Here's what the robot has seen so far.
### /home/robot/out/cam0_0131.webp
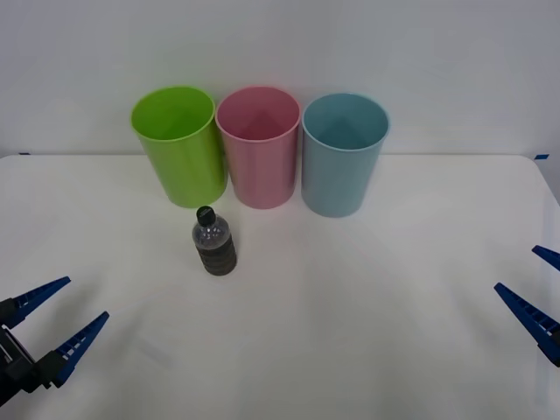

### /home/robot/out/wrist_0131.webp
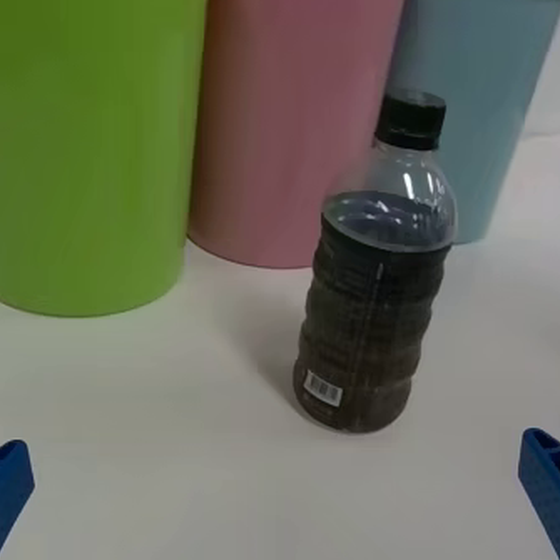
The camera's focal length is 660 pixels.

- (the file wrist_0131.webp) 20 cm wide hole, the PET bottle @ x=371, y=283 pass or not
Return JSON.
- {"result": true}
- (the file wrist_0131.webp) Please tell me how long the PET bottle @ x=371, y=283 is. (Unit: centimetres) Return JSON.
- {"result_cm": 18.5}
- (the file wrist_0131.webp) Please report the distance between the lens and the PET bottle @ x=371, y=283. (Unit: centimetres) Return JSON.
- {"result_cm": 32.2}
